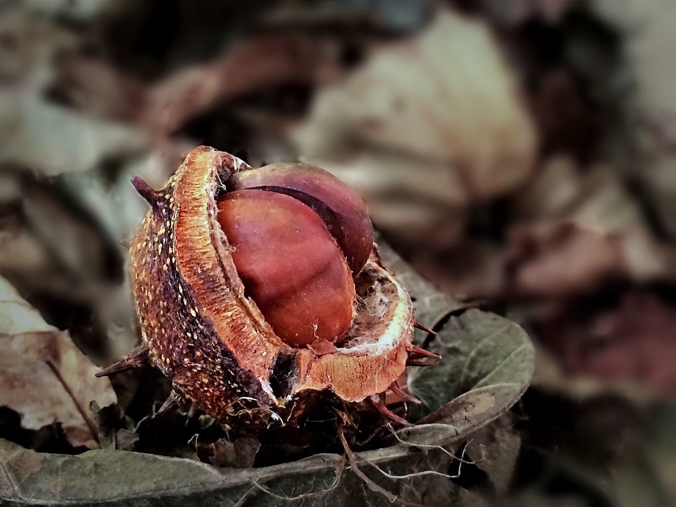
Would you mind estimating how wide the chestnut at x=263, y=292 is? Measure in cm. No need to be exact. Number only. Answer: 4
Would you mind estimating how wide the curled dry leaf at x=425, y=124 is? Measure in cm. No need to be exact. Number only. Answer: 5
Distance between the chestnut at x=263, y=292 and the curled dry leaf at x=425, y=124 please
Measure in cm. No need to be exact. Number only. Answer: 9
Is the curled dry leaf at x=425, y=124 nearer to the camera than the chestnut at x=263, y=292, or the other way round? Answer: chestnut
